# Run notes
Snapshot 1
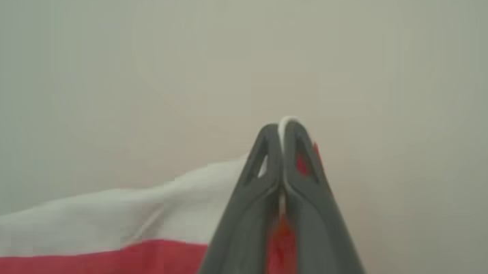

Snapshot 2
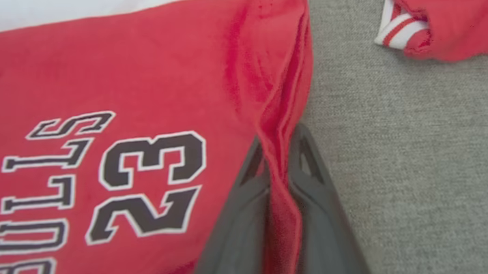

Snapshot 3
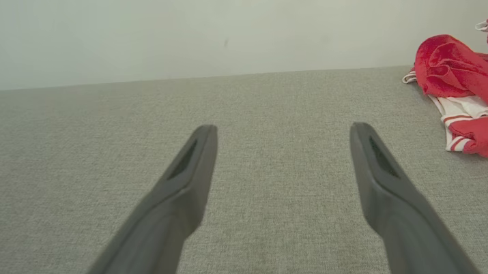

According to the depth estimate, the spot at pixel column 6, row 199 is 28.4 cm from the camera.
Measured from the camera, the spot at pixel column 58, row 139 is 35.0 cm away.
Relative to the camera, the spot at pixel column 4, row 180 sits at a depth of 30.4 cm.
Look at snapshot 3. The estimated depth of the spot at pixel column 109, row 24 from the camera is 63.5 cm.
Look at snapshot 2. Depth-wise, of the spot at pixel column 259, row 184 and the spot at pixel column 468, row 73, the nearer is the spot at pixel column 259, row 184.
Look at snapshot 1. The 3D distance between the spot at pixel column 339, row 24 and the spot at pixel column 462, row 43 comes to 8.2 cm.
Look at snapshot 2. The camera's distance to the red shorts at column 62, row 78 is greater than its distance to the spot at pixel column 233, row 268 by 7.2 cm.
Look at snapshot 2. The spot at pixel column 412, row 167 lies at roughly 11.3 cm from the camera.
